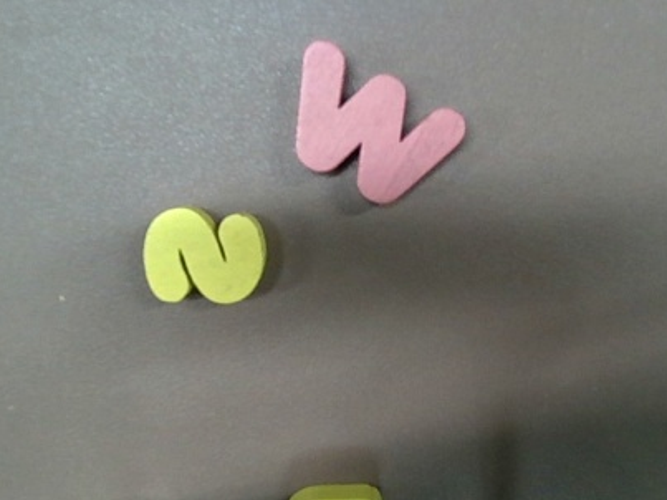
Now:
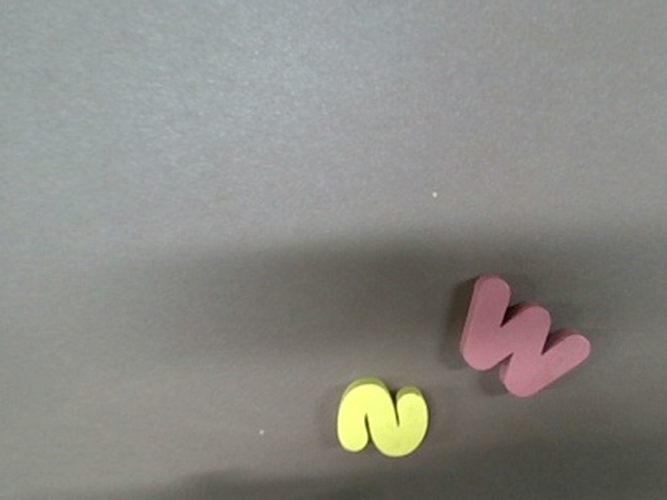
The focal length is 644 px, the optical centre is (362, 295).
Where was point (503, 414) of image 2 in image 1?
[370, 238]
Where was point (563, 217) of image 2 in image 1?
out of view
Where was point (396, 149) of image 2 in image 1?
out of view
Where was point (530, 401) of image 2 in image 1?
[398, 211]
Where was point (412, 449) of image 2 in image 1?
[249, 291]
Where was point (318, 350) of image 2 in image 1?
[113, 177]
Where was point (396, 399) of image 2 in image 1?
[218, 227]
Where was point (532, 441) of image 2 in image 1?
[414, 270]
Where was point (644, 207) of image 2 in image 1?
out of view
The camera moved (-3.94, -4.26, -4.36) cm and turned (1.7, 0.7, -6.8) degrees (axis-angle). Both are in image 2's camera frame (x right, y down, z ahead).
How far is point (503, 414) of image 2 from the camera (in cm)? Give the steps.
In image 1: (370, 238)
Lens distortion: small
Corrected for the turn = (370, 238) rotated by (-1.7, -0.7, 6.8) degrees = (368, 258)
Shift in y = 258 - 414 = -156 px
Pixels from centre = 258 - 295 = -37 px
Depth = (focal length * move down - pixels from centre * move ahead) / shift = (644 * (-4.26) - (-37) * (-4.36)) / (-156) = (-2743.44 - 161.32) / (-156) = -2904.76 / (-156) = 18.6 cm
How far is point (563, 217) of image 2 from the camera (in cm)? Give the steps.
In image 1: out of view, so can't triangulate
Depth ≈ 17.6 cm
